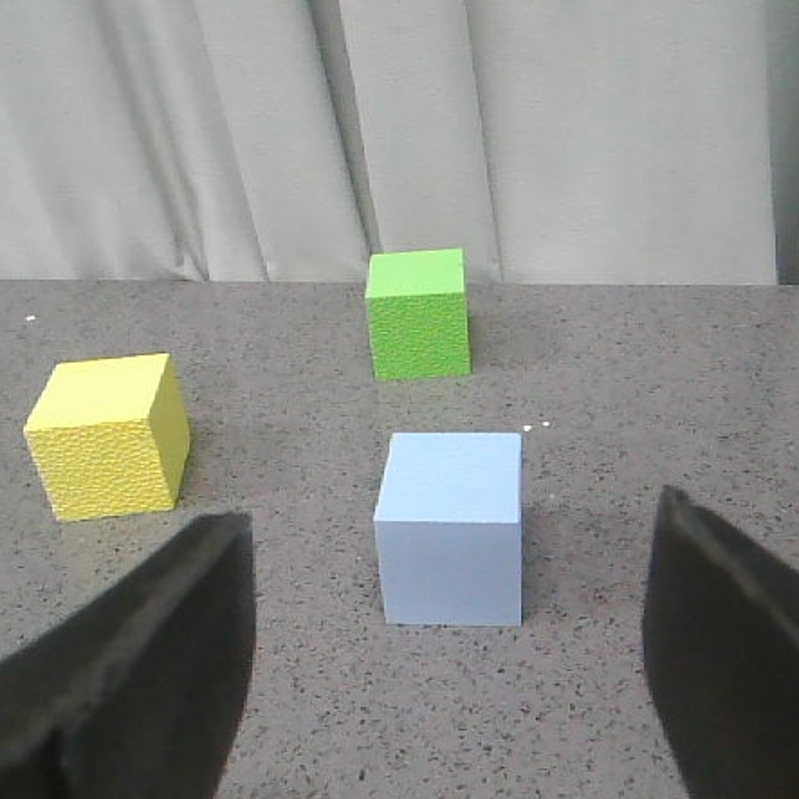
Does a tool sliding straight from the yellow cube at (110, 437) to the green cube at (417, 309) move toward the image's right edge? yes
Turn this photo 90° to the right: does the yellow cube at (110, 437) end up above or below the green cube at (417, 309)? above
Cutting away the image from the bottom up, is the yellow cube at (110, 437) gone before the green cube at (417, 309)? yes
